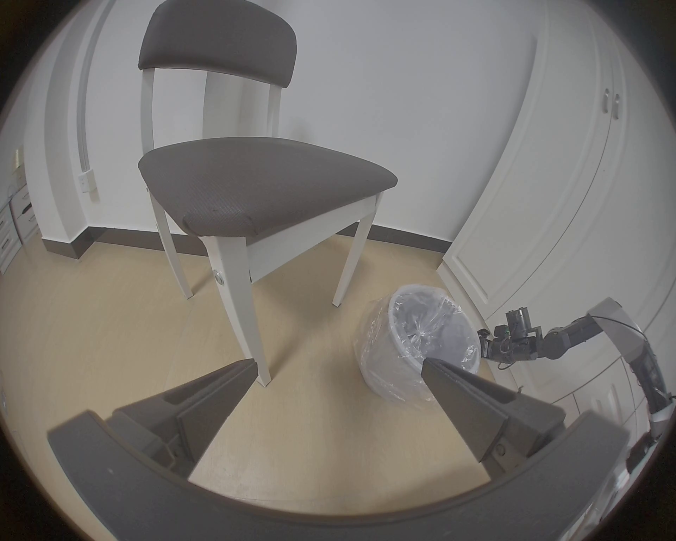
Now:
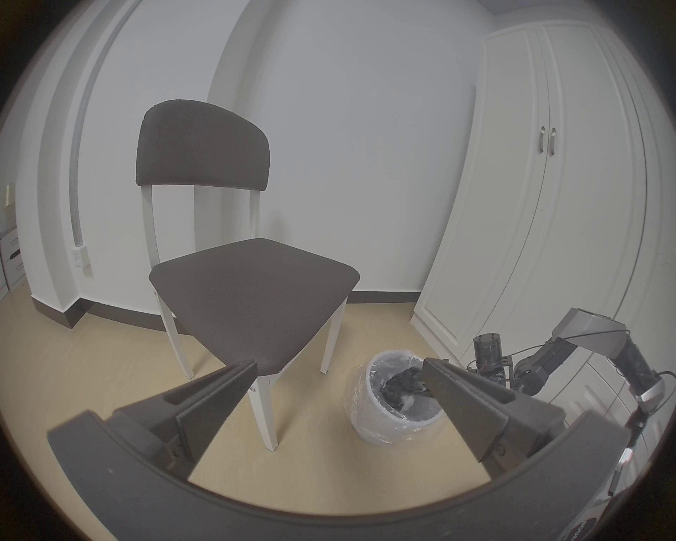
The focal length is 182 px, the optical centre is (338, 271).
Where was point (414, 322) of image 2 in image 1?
[441, 272]
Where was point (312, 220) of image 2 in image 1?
[341, 136]
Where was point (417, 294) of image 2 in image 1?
[448, 244]
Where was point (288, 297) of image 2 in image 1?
[298, 164]
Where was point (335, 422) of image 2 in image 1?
[340, 361]
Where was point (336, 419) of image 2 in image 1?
[341, 358]
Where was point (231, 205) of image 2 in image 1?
[249, 114]
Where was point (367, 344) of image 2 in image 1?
[387, 284]
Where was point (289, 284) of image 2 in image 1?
[303, 159]
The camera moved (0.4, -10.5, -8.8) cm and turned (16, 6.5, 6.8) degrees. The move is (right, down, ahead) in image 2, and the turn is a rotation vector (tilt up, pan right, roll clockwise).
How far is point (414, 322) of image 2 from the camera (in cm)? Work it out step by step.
Match in image 1: (441, 272)
Lens distortion: too large to triangulate
Estimated depth ≈ 102.6 cm
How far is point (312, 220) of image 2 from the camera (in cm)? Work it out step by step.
Match in image 1: (341, 136)
Lens distortion: too large to triangulate
Estimated depth ≈ 85.0 cm
